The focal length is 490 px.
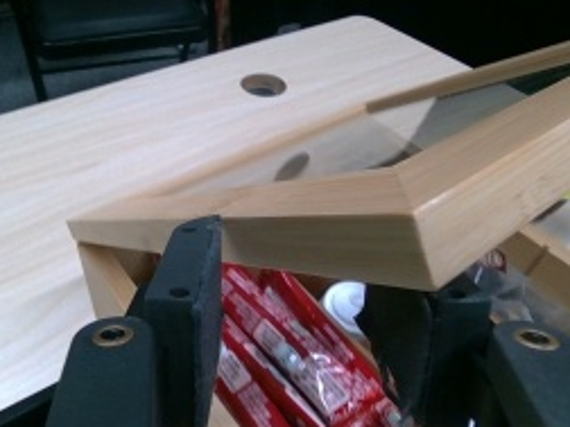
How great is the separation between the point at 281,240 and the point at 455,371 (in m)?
0.041

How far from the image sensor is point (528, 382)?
63 millimetres

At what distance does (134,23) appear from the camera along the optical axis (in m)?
1.097

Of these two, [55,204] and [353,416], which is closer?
[353,416]

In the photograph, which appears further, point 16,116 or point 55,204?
point 16,116

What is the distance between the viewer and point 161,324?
7.3 centimetres

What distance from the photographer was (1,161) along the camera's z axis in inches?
15.74

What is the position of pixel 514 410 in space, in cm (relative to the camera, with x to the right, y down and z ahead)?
(2.9, 2.5, 6.4)

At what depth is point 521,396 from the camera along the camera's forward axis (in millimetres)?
62

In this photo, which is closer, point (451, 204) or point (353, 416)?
point (451, 204)

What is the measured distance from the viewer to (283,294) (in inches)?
9.62

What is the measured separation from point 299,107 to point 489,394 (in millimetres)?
461

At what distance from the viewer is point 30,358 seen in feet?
0.910

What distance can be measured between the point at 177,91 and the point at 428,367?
18.75 inches

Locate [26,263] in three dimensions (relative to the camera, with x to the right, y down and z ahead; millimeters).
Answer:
(-179, 34, 326)

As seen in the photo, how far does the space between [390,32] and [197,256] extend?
657 millimetres

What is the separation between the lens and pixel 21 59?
1.695 metres

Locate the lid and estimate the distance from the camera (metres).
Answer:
(510, 147), 0.094 metres
